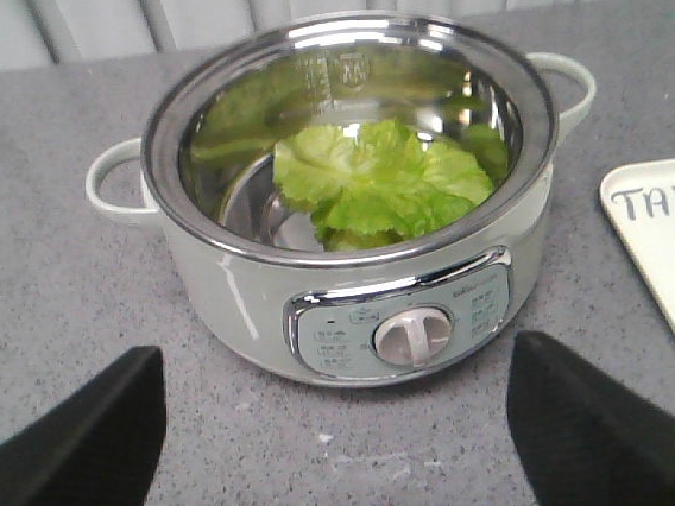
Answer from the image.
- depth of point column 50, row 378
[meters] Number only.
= 0.399
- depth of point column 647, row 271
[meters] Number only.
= 0.391
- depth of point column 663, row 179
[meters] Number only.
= 0.454
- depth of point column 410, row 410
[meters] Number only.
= 0.357
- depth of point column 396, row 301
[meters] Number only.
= 0.274
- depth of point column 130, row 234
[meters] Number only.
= 0.483
